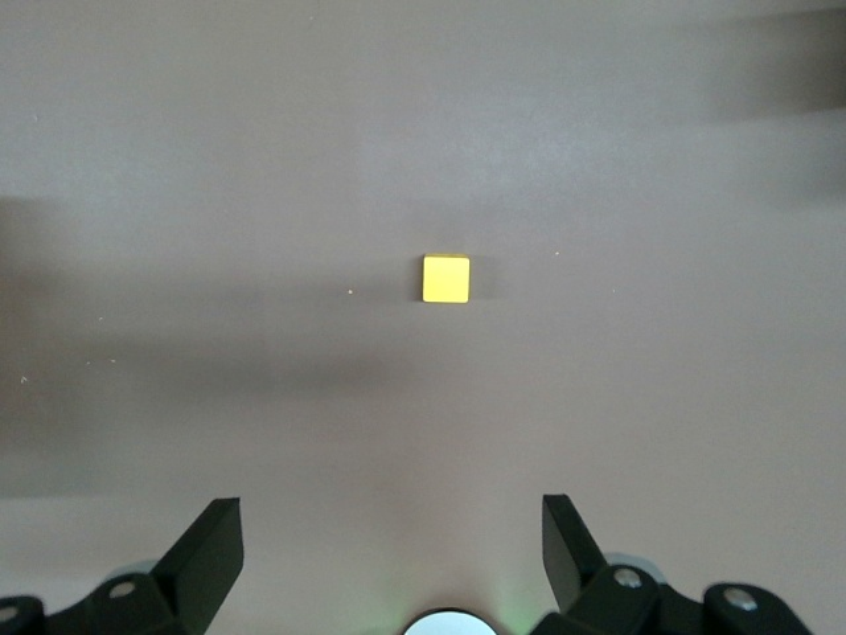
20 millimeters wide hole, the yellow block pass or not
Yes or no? no
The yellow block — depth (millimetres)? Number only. 561
